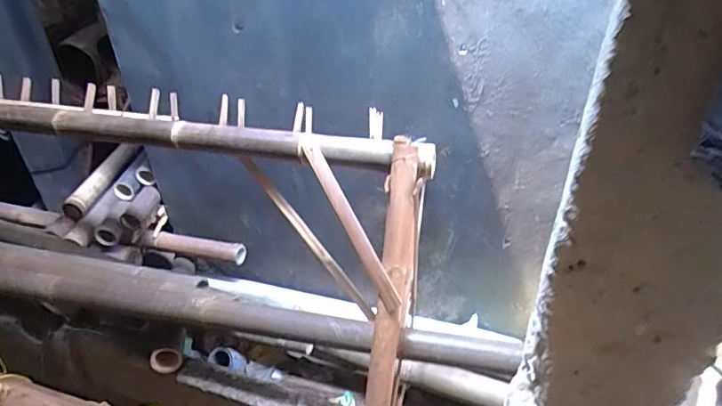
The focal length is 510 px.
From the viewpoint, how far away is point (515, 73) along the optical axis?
3.645ft

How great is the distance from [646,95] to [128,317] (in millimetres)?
1459

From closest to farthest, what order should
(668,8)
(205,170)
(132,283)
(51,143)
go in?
(668,8) < (132,283) < (205,170) < (51,143)

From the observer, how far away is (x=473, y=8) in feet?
3.50

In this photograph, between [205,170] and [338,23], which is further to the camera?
[205,170]

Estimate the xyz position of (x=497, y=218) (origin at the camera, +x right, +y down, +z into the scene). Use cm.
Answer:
(36.5, 4.2, 135.3)

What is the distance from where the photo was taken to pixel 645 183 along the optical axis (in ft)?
1.46

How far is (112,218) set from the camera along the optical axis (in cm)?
170.2

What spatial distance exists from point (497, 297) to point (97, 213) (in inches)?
53.75

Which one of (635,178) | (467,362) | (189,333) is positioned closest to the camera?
(635,178)

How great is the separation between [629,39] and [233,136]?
2.991 ft

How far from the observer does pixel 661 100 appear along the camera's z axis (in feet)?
1.32

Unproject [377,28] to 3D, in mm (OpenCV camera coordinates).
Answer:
(38, -397, 1158)

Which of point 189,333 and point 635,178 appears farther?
point 189,333

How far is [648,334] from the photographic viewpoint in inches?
20.90

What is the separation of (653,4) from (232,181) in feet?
4.63

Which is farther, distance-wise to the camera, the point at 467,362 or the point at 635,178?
the point at 467,362

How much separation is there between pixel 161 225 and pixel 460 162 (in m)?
1.11

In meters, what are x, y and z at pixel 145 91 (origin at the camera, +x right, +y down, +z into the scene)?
(-0.627, -0.325, 1.473)

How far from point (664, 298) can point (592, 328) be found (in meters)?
0.08

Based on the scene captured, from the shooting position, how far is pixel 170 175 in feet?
5.72

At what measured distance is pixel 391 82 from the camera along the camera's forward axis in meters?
1.23

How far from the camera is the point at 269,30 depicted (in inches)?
50.34
